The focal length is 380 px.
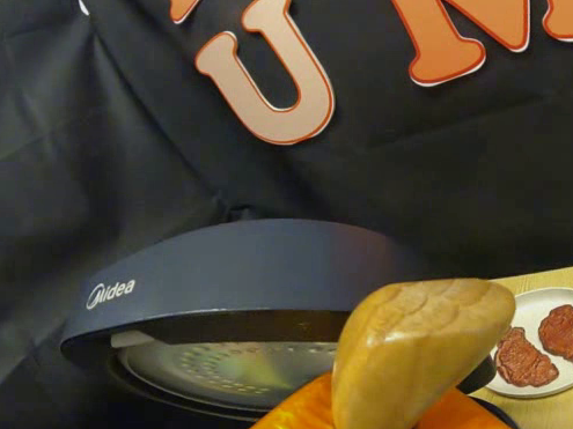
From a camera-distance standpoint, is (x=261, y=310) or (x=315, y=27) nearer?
(x=261, y=310)

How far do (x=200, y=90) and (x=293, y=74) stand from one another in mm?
262

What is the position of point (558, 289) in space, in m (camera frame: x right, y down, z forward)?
(0.378, 0.130, 0.414)

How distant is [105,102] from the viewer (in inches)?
32.92

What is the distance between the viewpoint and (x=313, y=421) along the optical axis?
97mm

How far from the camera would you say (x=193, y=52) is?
2.236 feet

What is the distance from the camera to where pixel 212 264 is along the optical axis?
0.349ft

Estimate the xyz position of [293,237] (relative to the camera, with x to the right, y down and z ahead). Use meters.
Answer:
(0.002, 0.008, 0.112)

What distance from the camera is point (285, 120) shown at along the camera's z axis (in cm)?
64.5

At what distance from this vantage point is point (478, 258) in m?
0.603

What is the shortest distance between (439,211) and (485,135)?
17.5 cm

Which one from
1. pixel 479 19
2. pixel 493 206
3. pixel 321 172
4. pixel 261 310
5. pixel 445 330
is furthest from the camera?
pixel 321 172

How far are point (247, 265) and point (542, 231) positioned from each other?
58.2 centimetres

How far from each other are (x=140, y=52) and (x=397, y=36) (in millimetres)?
602

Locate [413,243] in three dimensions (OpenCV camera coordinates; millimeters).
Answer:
(235, 63, 658)

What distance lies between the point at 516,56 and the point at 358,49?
231mm

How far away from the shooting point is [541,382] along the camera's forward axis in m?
0.317

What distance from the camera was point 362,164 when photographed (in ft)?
2.018

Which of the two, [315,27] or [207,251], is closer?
[207,251]

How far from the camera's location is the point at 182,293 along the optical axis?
0.331 ft

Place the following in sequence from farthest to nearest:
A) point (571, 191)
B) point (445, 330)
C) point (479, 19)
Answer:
point (571, 191) → point (479, 19) → point (445, 330)

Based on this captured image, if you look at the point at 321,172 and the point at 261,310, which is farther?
the point at 321,172

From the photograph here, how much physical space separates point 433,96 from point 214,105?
1.506 ft
